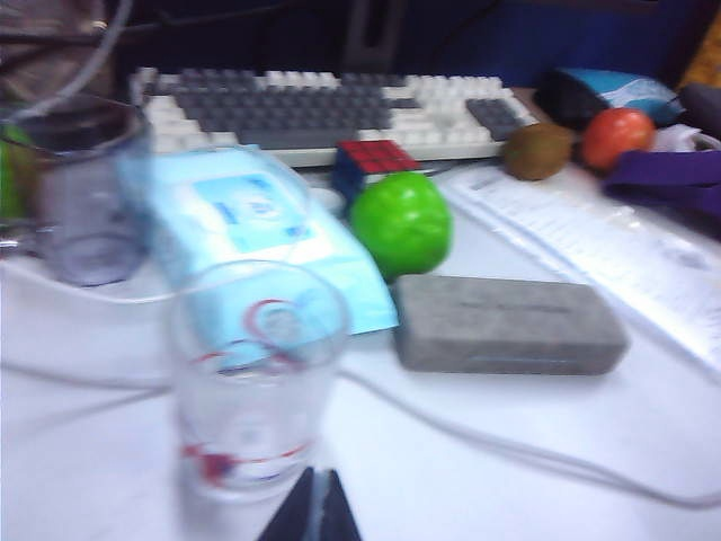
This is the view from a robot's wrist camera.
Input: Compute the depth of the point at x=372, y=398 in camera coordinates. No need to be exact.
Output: Around 12 in.
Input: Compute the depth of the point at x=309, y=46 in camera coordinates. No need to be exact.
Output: Around 24 in.
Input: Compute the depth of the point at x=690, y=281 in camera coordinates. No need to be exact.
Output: Around 18 in.
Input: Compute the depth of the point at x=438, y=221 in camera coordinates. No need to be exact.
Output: Around 14 in.
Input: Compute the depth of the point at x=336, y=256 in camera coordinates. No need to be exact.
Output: Around 14 in.
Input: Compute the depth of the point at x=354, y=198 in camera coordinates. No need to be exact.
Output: Around 17 in.
